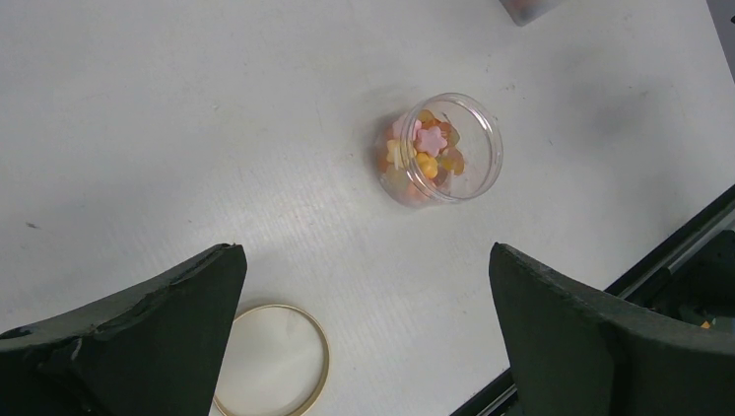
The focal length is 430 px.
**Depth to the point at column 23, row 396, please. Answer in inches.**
2.2 in

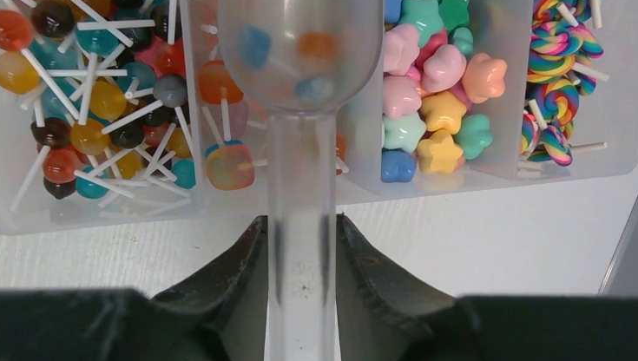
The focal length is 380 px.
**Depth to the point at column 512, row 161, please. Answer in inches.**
7.3 in

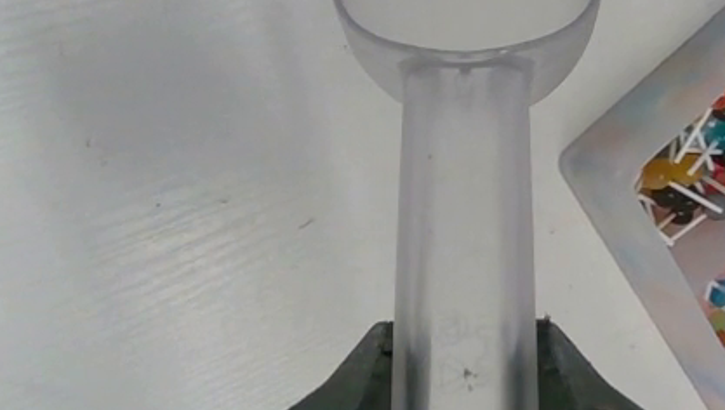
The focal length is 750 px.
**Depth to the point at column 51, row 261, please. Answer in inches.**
11.8 in

